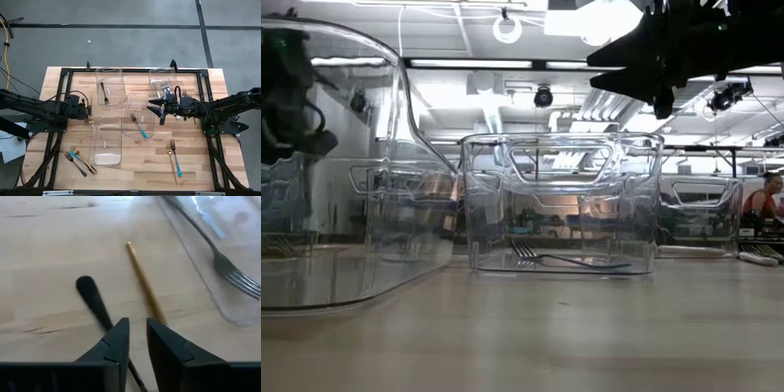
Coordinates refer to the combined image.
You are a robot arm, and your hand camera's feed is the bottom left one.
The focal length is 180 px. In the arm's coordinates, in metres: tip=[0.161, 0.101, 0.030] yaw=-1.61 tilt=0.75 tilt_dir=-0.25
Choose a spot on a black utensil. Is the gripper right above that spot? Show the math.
Black utensil: pixel (94, 299)
Going straight down, the gripper lands at: (125, 337)
Gap right in the picture ~ -0.028 m
Gap up in the picture ~ 0.033 m
Picture right, in the arm's axes = (cos(yaw), sin(yaw)) = (cos(-1.61), sin(-1.61)) = (-0.039, -0.999)
Picture up, in the arm's axes = (-sin(yaw), cos(yaw)) = (0.999, -0.039)
Move = gap right * picture right + gap up * picture up = -0.028 * (-0.039, -0.999) + 0.033 * (0.999, -0.039) = (0.034, 0.027) m
New position = tip + move = (0.161, 0.101) + (0.034, 0.027) = (0.195, 0.128) m
Distance to move = sqrt(0.034**2 + 0.027**2) = 0.043 m
Lined up (within 0.02 m)? 0.043 >= 0.02, so no
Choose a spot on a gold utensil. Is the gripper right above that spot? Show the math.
Gold utensil: pixel (145, 288)
Going straight down, the gripper lands at: (125, 337)
Gap right in the picture ~ 0.020 m
Gap up in the picture ~ 0.047 m
Picture right, in the arm's axes = (cos(yaw), sin(yaw)) = (cos(-1.61), sin(-1.61)) = (-0.039, -0.999)
Picture up, in the arm's axes = (-sin(yaw), cos(yaw)) = (0.999, -0.039)
Move = gap right * picture right + gap up * picture up = 0.020 * (-0.039, -0.999) + 0.047 * (0.999, -0.039) = (0.046, -0.022) m
New position = tip + move = (0.161, 0.101) + (0.046, -0.022) = (0.207, 0.079) m
Distance to move = sqrt(0.046**2 + (-0.022)**2) = 0.051 m
Lined up (within 0.02 m)? 0.051 >= 0.02, so no
